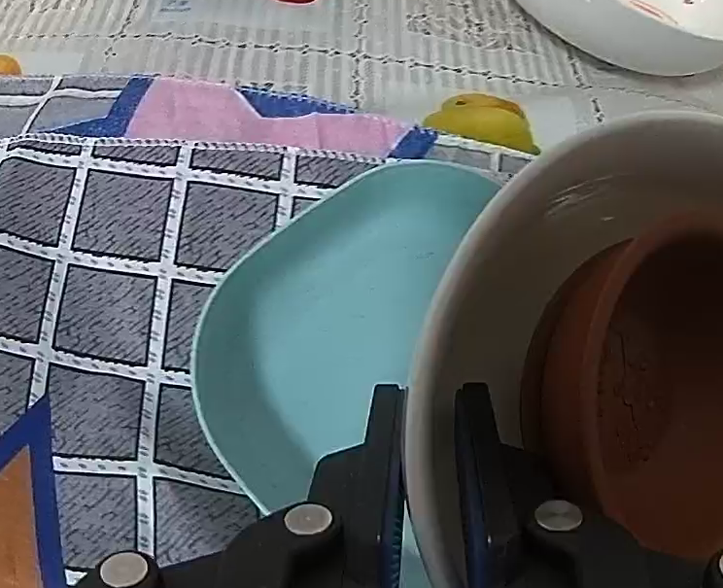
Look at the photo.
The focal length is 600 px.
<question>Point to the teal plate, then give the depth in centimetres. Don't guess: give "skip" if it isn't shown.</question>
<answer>(x=322, y=334), 20.9 centimetres</answer>
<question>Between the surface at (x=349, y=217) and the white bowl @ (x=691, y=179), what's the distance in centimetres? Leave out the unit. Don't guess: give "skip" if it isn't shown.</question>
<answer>12.3</answer>
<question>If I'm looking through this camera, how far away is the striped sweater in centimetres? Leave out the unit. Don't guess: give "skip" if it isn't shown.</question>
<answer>skip</answer>
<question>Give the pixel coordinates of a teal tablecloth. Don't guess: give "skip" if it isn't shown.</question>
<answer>skip</answer>
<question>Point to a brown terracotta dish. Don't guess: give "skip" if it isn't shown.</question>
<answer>(x=671, y=393)</answer>
